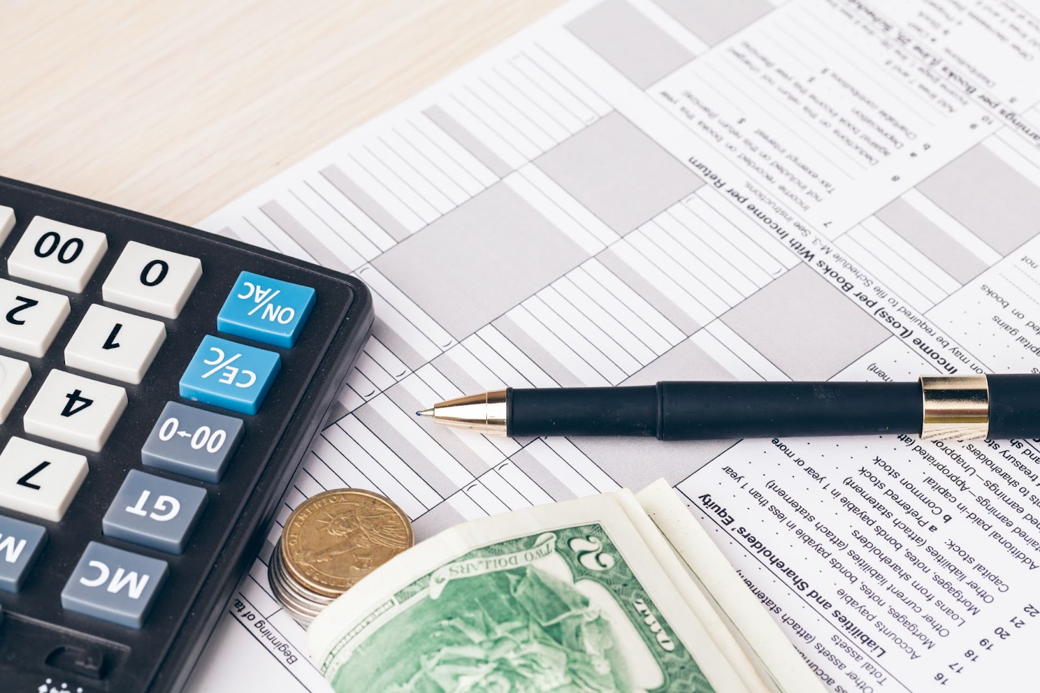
the white 00 key at (x=57, y=254) estimated length - 0.7in
longest extent of the gold dollar coin at (x=342, y=538) - 1.0in
the calculator button at (x=114, y=585) physical width - 0.7in
